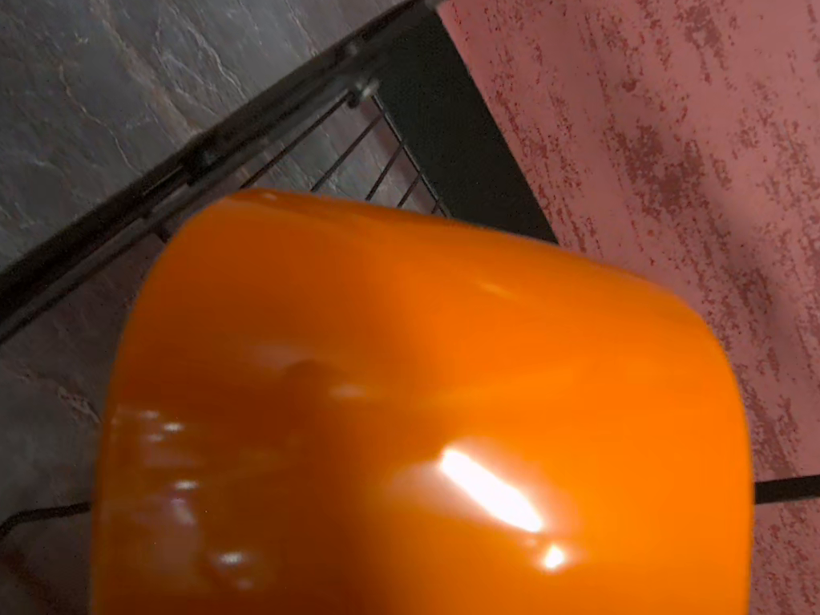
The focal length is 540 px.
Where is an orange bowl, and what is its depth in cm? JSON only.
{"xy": [542, 518], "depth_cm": 5.4}
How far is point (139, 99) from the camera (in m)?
0.193
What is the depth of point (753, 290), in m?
0.402
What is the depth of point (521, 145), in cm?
46.3
